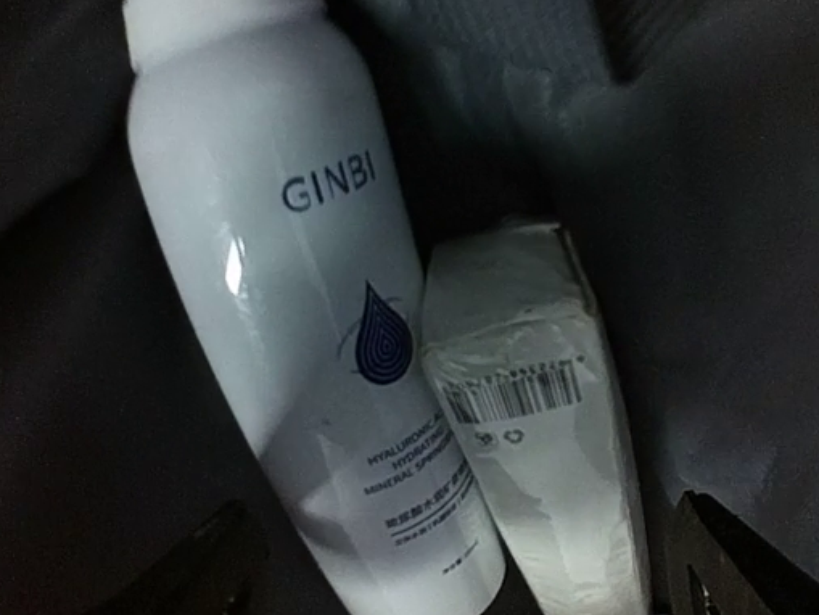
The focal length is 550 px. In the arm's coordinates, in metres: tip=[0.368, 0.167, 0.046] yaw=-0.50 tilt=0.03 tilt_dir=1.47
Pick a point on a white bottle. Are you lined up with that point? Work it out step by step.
White bottle: pixel (261, 153)
Going straight down, the gripper lands at: (469, 506)
Gap right in the image ≈ -0.028 m
Gap up in the image ≈ 0.069 m
Image right, in the arm's axes = (cos(yaw), sin(yaw)) = (cos(-0.50), sin(-0.50)) = (0.878, -0.479)
Image up, in the arm's axes = (-sin(yaw), cos(yaw)) = (0.479, 0.878)
Move = gap right * image right + gap up * image up = -0.028 * (0.878, -0.479) + 0.069 * (0.479, 0.878) = (0.008, 0.074) m
Target = tip + move = (0.368, 0.167) + (0.008, 0.074) = (0.376, 0.241) m
Distance to move = sqrt(0.008^2 + 0.074^2) = 0.074 m
Lined up (within 0.02 m)? 0.074 >= 0.02, so no
